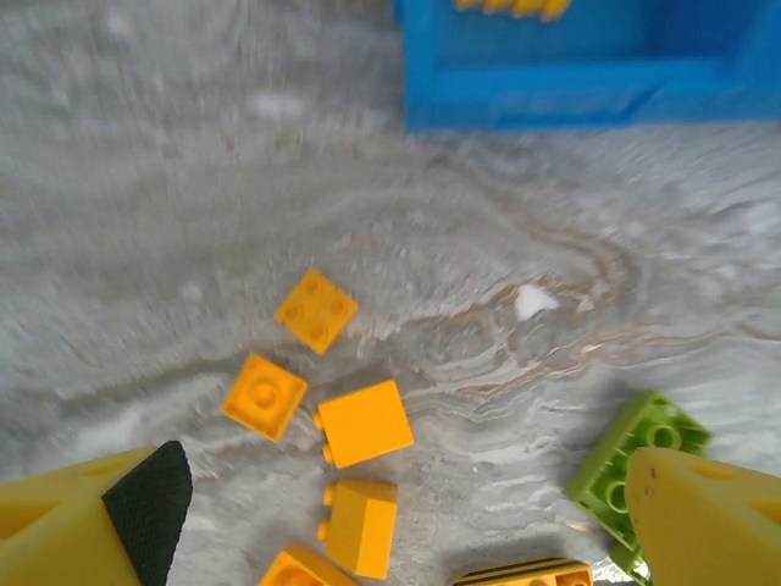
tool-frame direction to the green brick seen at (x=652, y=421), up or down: down
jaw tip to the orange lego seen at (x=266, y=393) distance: 155 millimetres
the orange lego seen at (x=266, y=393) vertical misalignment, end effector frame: down 73 millimetres
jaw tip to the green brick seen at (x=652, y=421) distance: 173 millimetres
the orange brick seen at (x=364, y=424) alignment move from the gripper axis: left 18 millimetres; down 81 millimetres
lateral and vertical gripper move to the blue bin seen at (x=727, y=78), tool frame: right 141 millimetres; up 67 millimetres
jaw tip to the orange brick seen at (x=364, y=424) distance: 136 millimetres
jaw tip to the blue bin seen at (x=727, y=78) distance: 223 millimetres
